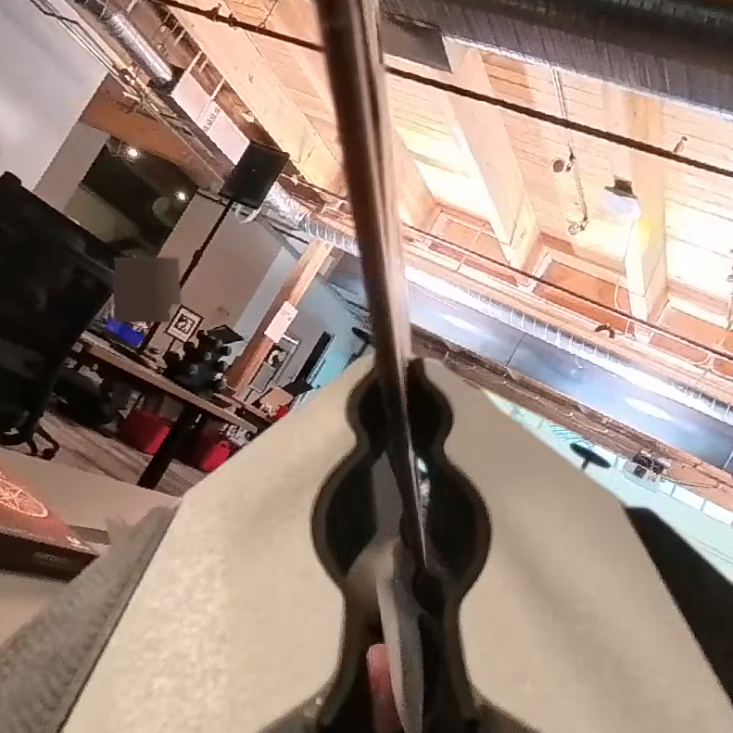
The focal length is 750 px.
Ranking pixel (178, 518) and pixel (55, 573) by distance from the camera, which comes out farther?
As for pixel (178, 518) and pixel (55, 573), the farther away is pixel (55, 573).
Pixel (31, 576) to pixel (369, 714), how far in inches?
The vector from pixel (31, 576) to pixel (369, 714) has a length of 12.1 inches.
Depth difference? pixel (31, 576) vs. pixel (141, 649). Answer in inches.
The depth gap between pixel (141, 649) and the farther pixel (31, 576) is 13.9 inches.
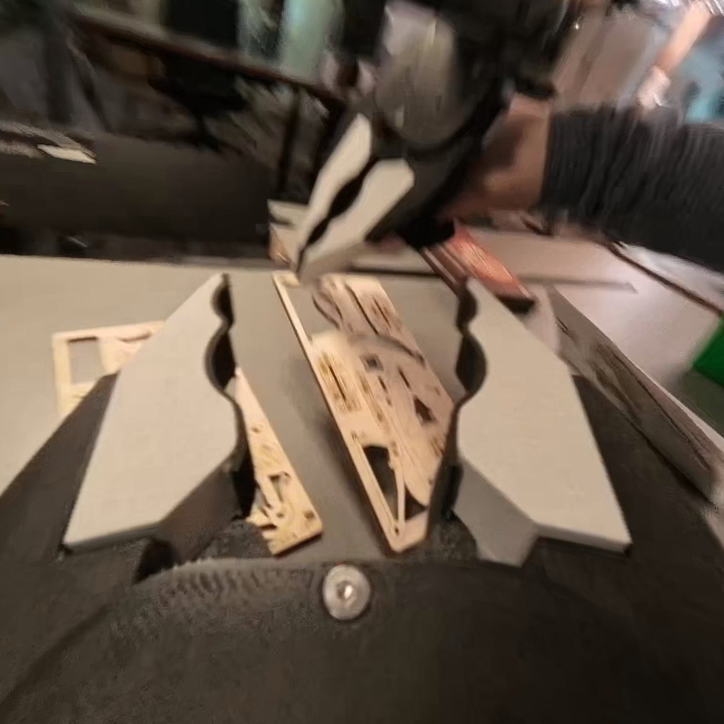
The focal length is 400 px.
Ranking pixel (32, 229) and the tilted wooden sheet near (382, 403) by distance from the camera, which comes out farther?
As for pixel (32, 229) and the tilted wooden sheet near (382, 403), the farther away is pixel (32, 229).
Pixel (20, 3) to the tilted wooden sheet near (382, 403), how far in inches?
The vector from pixel (20, 3) to the tilted wooden sheet near (382, 403) has a length of 271.6 inches.
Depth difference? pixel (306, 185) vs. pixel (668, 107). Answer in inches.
The depth gap between pixel (668, 107) and the farther pixel (306, 185) is 100.8 inches.
